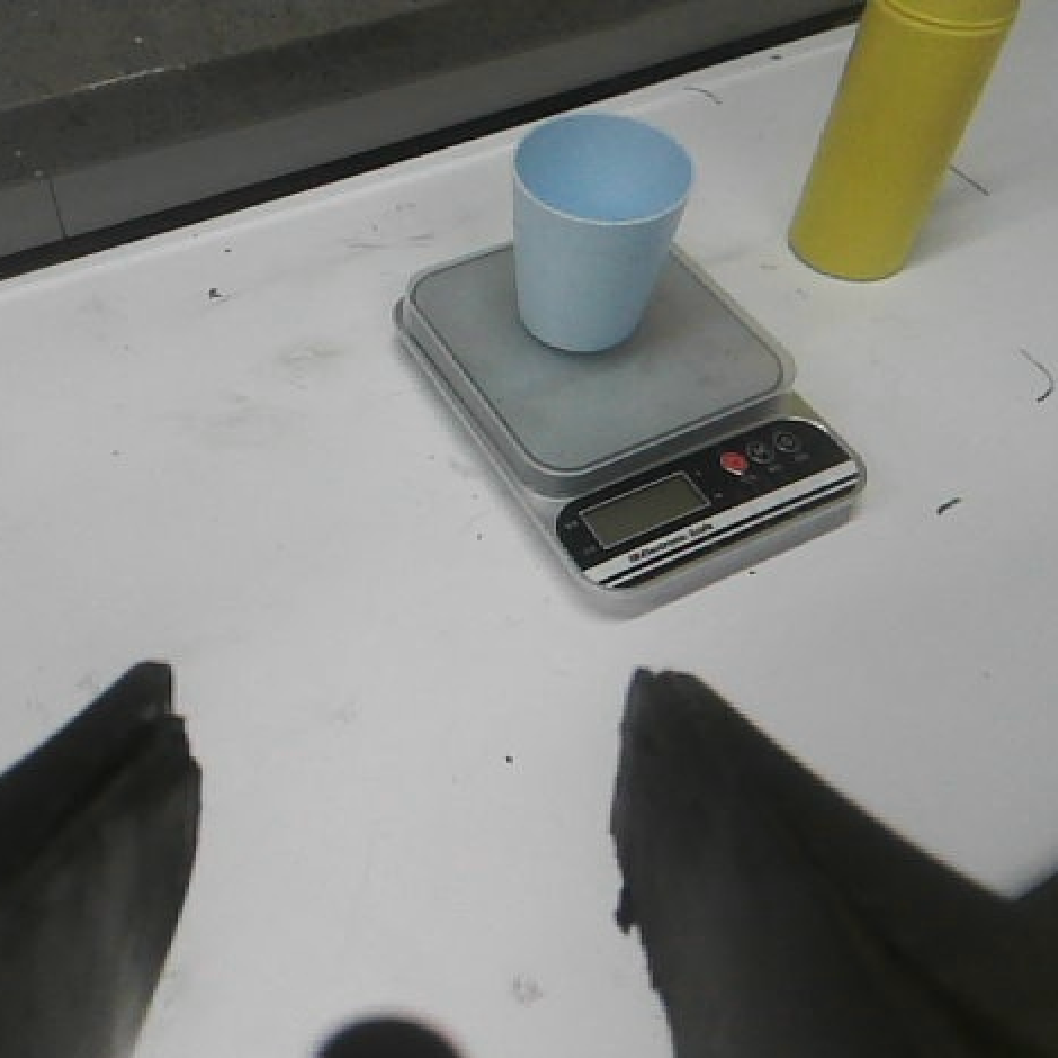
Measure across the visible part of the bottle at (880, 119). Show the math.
True size ≈ 6.1 cm
Edges: (835, 99), (953, 151)
Apparent size = √((953 − 835)² + (151 − 99)²) = 129 px
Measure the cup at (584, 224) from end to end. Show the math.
True size ≈ 10.1 cm
Edges: (545, 343), (620, 117)
Apparent size = √((620 − 545)² + (343 − 117)²) = 238 px
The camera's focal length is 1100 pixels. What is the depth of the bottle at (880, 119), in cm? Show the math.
Distance = focal length × true size ÷ apparent size = 1100 × 6.1 ÷ 129 = 52.0 cm
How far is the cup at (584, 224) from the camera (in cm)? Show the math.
Distance = focal length × true size ÷ apparent size = 1100 × 10.1 ÷ 238 = 46.7 cm
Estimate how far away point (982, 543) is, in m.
0.485
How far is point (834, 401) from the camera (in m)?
0.539
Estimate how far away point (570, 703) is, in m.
0.432
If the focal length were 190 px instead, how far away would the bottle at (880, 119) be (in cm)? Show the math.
Distance = focal length × true size ÷ apparent size = 190 × 6.1 ÷ 129 = 9.0 cm
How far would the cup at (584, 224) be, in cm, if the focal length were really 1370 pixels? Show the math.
Distance = focal length × true size ÷ apparent size = 1370 × 10.1 ÷ 238 = 58.1 cm
